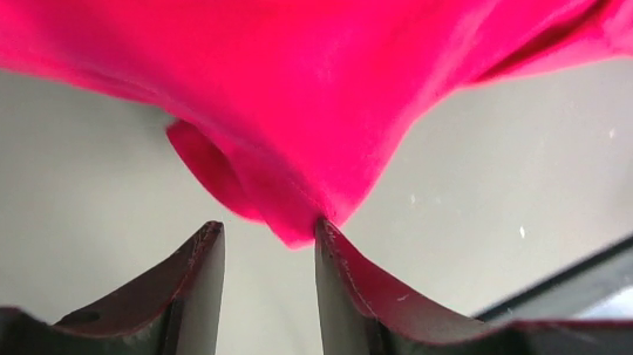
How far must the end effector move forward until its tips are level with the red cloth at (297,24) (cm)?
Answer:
4.3 cm.
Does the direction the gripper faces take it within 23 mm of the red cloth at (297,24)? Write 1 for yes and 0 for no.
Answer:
0
